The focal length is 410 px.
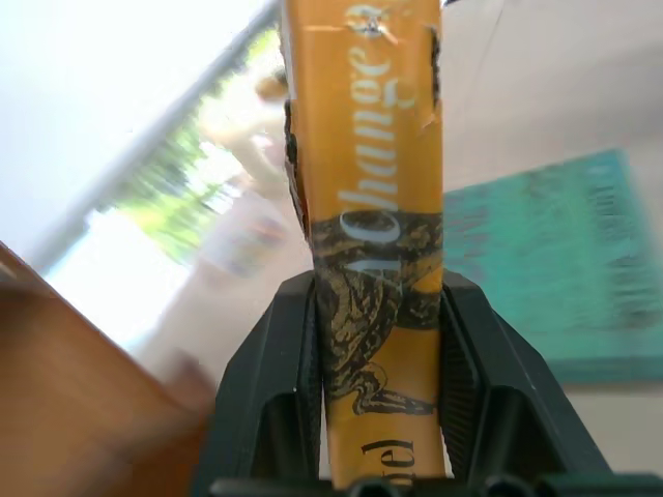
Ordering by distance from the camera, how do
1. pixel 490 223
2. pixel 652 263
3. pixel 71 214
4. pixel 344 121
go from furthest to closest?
pixel 71 214, pixel 490 223, pixel 652 263, pixel 344 121

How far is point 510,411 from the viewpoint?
0.061 metres

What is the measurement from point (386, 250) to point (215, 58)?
37.40 inches

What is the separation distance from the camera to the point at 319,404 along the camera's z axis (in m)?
0.073

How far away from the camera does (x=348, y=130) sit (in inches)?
2.47

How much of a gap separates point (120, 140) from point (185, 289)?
388 mm

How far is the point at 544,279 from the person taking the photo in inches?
10.17

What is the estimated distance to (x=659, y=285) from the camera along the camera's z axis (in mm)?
221

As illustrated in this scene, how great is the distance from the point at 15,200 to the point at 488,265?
29.05 inches

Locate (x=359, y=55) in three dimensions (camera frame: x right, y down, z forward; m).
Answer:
(0.004, -0.029, 0.061)

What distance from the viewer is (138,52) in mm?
770

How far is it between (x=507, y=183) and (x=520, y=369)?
11.55 inches

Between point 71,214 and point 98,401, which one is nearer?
point 98,401

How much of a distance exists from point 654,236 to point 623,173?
0.155 feet

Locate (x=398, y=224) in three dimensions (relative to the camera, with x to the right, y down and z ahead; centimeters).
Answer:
(1.1, -0.4, 6.6)

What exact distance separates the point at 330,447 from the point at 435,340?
1.17 inches

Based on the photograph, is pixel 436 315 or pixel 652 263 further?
pixel 652 263

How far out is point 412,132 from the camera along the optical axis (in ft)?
0.207

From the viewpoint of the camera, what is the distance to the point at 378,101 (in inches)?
2.43

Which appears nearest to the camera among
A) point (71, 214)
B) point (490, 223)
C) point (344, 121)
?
point (344, 121)

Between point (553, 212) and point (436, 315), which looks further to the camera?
point (553, 212)

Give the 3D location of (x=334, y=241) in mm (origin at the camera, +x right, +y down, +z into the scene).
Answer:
(1, -1, 67)

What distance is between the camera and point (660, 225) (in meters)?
0.273
